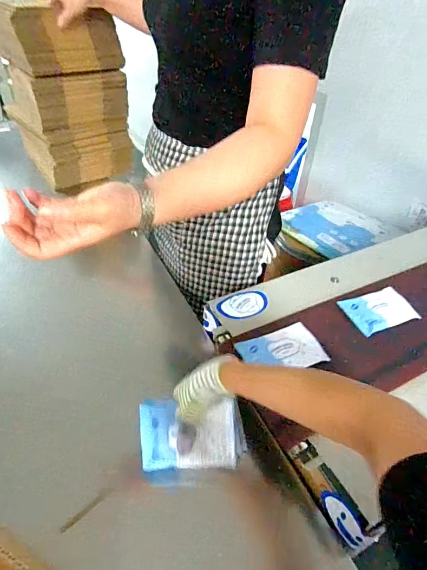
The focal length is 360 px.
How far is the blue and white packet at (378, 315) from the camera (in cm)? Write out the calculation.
Opposite edges: (336, 303), (421, 317)
True size ≈ 16.5 cm
Apparent size = √((421 - 336)² + (317 - 303)²) = 86 px
Distance = focal length · true size / apparent size = 360 · 16.5 / 86 = 69.1 cm
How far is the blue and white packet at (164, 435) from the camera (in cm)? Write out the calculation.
Opposite edges: (139, 435), (238, 435)
True size ≈ 14.2 cm
Apparent size = 238 - 139 = 99 px
Distance = focal length · true size / apparent size = 360 · 14.2 / 99 = 51.6 cm
